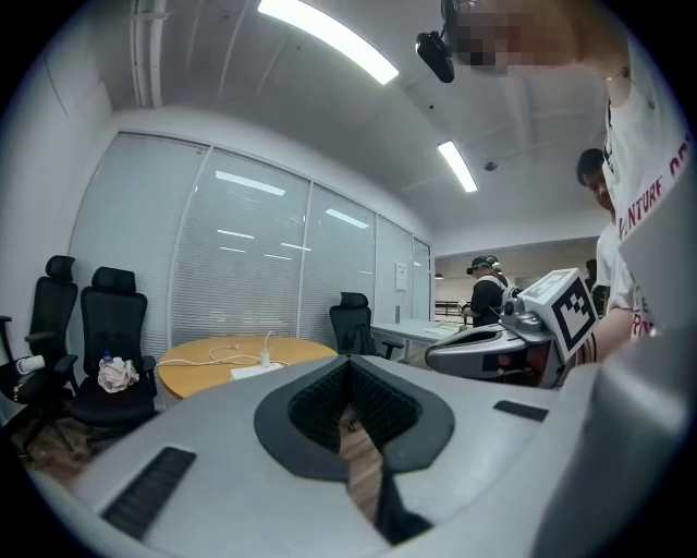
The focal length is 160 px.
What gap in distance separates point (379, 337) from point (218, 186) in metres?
2.461

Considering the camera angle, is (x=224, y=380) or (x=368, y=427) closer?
(x=368, y=427)

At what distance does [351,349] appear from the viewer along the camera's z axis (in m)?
1.403

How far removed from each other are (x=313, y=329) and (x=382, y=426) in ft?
5.301

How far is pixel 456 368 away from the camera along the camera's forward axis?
130 mm

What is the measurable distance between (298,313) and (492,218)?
3.960 m

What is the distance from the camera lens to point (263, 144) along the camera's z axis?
4.358ft

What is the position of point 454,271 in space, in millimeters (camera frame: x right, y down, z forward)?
(3324, -146, 4600)

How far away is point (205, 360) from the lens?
0.596 meters

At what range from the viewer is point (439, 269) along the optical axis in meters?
4.950

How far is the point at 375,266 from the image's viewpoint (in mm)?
2232

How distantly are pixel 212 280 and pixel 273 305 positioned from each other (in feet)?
1.792

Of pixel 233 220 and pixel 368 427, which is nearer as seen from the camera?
pixel 368 427

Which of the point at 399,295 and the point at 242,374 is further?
the point at 399,295

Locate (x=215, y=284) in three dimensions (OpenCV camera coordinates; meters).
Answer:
(-1.036, 0.066, 1.076)

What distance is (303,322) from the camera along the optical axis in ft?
4.984

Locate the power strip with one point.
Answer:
(258, 371)

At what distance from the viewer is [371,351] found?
1.445 meters
